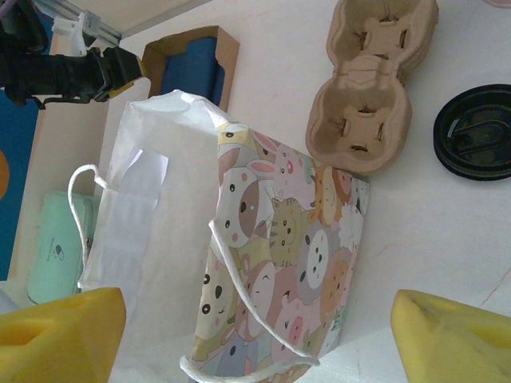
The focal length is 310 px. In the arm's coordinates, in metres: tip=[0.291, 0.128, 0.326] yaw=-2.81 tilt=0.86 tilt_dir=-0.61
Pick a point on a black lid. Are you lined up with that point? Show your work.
Black lid: at (473, 125)
Spot straight below the gripper: (415, 268)
Offset right in the picture ≈ 0.068 m
Offset up in the picture ≈ 0.143 m
Picture right, in the arm's axes = (cos(yaw), sin(yaw)) = (cos(-2.81), sin(-2.81)) = (-0.946, -0.326)
Picture up, in the arm's axes = (-sin(yaw), cos(yaw)) = (0.326, -0.946)
Move = offset right × picture right + offset up × picture up = 0.068 × (-0.946, -0.326) + 0.143 × (0.326, -0.946) = (-0.018, -0.157) m
New position = tip + move = (0.291, 0.128) + (-0.018, -0.157) = (0.273, -0.029) m
Distance to move = √((-0.018)² + (-0.157)²) = 0.158 m
Lined up (within 0.02 m)? 0.158 ≥ 0.02, so no
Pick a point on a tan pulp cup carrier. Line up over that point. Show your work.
Tan pulp cup carrier: at (378, 37)
Spot straight below the gripper: (415, 268)
Offset right in the picture ≈ -0.012 m
Offset up in the picture ≈ 0.269 m
Picture right, in the arm's axes = (cos(yaw), sin(yaw)) = (cos(-2.81), sin(-2.81)) = (-0.946, -0.326)
Picture up, in the arm's axes = (-sin(yaw), cos(yaw)) = (0.326, -0.946)
Move = offset right × picture right + offset up × picture up = -0.012 × (-0.946, -0.326) + 0.269 × (0.326, -0.946) = (0.099, -0.251) m
New position = tip + move = (0.291, 0.128) + (0.099, -0.251) = (0.390, -0.123) m
Distance to move = √(0.099² + (-0.251)²) = 0.270 m
Lined up already (within 0.02 m)? 0.270 ≥ 0.02, so no
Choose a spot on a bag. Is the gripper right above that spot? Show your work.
Bag: at (153, 250)
Spot straight below the gripper: (415, 268)
Offset right in the picture ≈ -0.189 m
Offset up in the picture ≈ 0.015 m
Picture right, in the arm's axes = (cos(yaw), sin(yaw)) = (cos(-2.81), sin(-2.81)) = (-0.946, -0.326)
Picture up, in the arm's axes = (-sin(yaw), cos(yaw)) = (0.326, -0.946)
Move = offset right × picture right + offset up × picture up = -0.189 × (-0.946, -0.326) + 0.015 × (0.326, -0.946) = (0.184, 0.047) m
New position = tip + move = (0.291, 0.128) + (0.184, 0.047) = (0.475, 0.175) m
Distance to move = √(0.184² + 0.047²) = 0.190 m
Lined up (within 0.02 m)? 0.190 ≥ 0.02, so no
